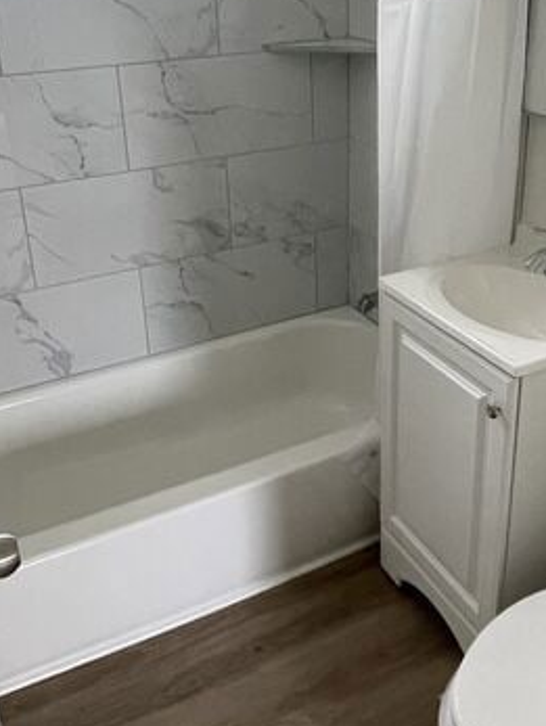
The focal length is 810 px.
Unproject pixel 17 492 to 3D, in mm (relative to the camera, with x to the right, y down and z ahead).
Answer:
(-738, 364, 2476)

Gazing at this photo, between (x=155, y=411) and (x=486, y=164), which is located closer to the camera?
(x=486, y=164)

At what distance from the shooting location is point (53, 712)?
1951mm

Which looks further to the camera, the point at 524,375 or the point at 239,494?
the point at 239,494

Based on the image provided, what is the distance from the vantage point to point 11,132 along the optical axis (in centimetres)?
221

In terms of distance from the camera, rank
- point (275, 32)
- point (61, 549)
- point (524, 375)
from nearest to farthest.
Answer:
point (524, 375)
point (61, 549)
point (275, 32)

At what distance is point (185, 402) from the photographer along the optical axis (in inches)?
106

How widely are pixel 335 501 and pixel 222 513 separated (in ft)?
1.08

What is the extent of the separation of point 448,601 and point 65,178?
5.00ft

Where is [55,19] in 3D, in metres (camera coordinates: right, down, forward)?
(-0.59, -0.93, 2.12)

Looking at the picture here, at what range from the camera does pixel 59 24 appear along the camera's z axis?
213cm

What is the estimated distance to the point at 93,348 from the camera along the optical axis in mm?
2574

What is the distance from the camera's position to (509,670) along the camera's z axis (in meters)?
1.42

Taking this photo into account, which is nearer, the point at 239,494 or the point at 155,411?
the point at 239,494

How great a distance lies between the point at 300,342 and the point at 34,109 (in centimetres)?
115

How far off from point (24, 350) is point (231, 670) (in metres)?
1.10

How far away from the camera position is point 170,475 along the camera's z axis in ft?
8.50

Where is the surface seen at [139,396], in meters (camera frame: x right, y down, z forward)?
(-0.42, 0.10, 2.62)

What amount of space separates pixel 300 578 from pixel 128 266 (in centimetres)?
105

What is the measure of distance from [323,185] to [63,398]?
1068mm

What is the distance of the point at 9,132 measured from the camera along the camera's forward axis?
220cm

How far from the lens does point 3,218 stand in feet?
7.54

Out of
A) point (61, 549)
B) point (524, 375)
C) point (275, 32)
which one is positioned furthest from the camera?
point (275, 32)
